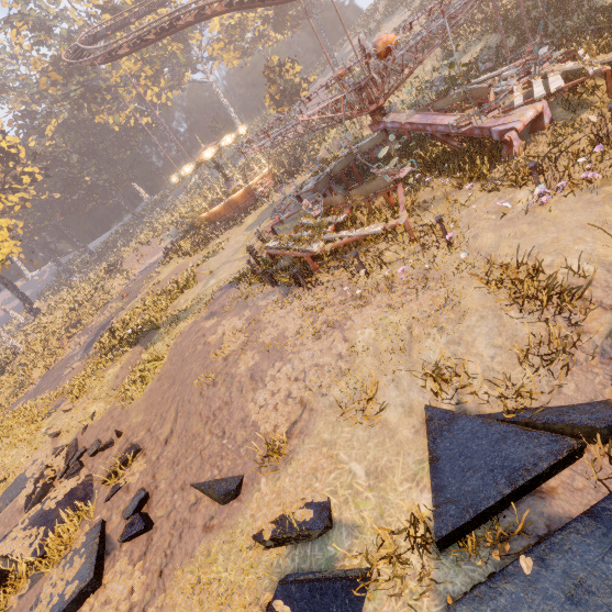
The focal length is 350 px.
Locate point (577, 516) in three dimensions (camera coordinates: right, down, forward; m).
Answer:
(2.46, 1.92, 3.16)

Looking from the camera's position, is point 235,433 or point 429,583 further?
point 235,433

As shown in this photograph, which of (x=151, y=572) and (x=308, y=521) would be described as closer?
(x=308, y=521)

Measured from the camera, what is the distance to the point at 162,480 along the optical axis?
7589mm

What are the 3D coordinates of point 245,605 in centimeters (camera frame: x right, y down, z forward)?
(-75, 375, 437)

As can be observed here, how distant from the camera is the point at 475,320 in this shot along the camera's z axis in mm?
5691

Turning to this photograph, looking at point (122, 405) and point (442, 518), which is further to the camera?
point (122, 405)

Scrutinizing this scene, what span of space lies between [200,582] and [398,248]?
25.3 ft

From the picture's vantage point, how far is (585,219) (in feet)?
19.8

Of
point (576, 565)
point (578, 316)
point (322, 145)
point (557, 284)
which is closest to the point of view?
point (576, 565)

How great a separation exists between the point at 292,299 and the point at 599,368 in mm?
7103

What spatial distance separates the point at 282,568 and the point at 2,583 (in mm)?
6842

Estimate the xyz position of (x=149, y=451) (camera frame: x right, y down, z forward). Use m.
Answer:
(-3.91, 3.63, 8.81)

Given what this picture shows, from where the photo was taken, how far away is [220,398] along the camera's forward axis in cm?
851

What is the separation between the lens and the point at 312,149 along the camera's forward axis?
3277 centimetres

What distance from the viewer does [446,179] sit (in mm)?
9919

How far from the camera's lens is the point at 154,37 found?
29122mm

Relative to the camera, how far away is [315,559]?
450 cm

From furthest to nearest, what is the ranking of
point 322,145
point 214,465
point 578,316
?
point 322,145
point 214,465
point 578,316

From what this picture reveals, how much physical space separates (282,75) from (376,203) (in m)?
32.7

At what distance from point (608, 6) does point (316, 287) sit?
1776 centimetres

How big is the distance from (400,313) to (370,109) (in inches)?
344

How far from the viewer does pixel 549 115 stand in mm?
9450
